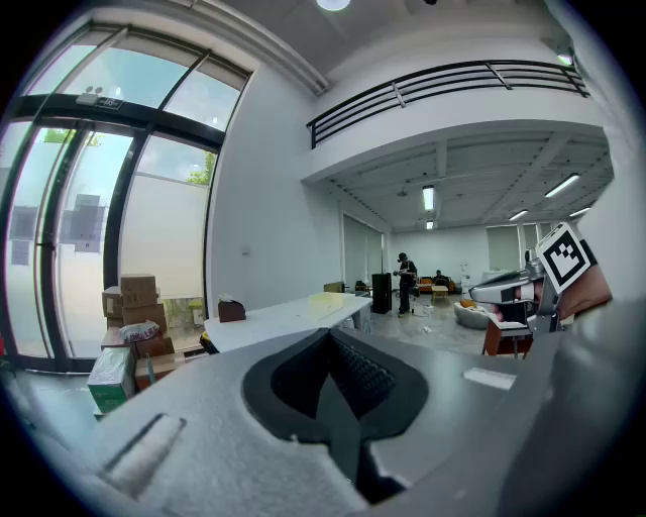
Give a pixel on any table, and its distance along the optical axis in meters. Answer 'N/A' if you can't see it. 278,318, 0.86 m
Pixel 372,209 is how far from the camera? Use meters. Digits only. 4.21
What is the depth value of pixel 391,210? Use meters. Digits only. 4.21
